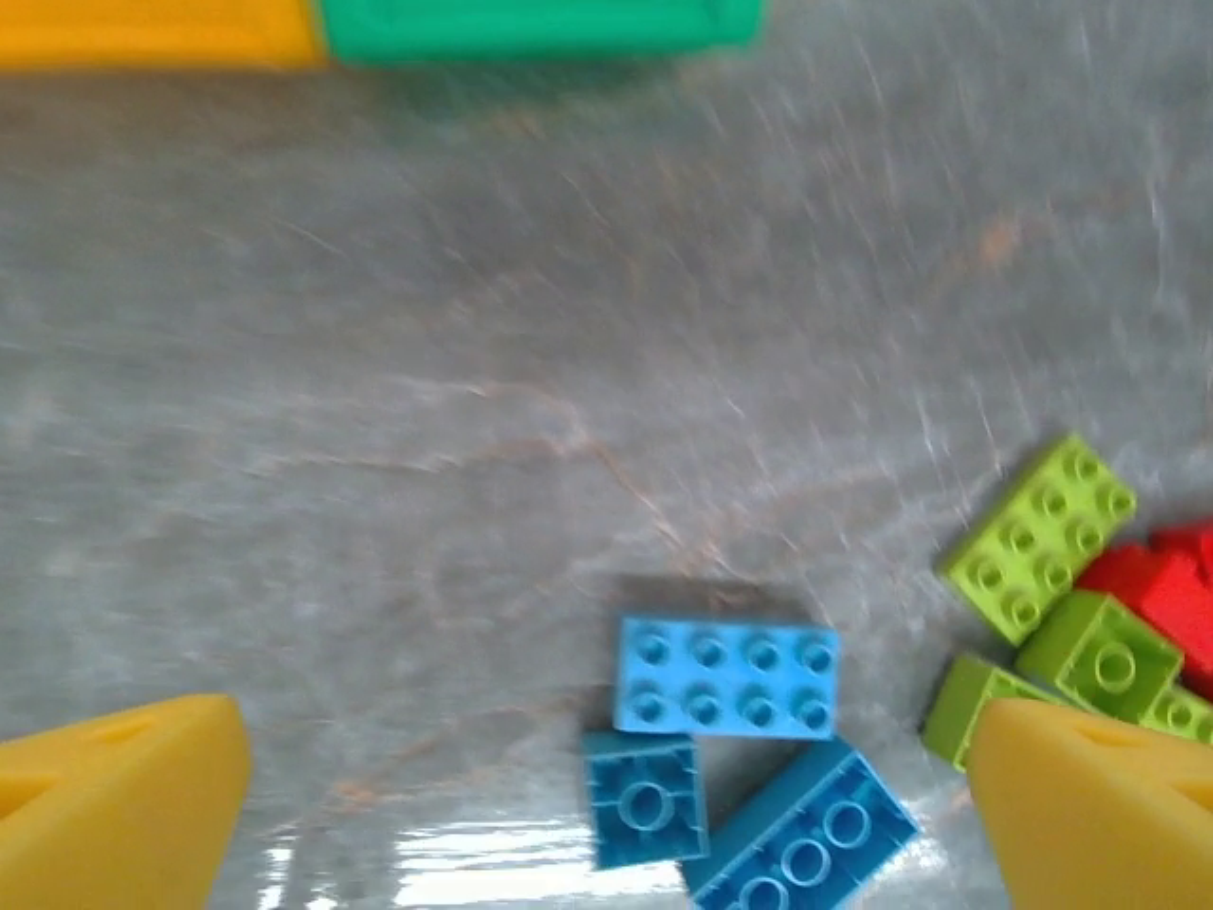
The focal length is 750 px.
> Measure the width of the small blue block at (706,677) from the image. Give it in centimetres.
3.1 cm
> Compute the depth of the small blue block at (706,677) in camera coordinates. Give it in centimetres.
21.3 cm
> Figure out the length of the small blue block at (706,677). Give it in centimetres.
6.4 cm
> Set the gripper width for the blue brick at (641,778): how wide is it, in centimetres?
3.2 cm
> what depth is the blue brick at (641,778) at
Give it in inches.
8.1 in
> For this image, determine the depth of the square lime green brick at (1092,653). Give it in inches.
8.9 in
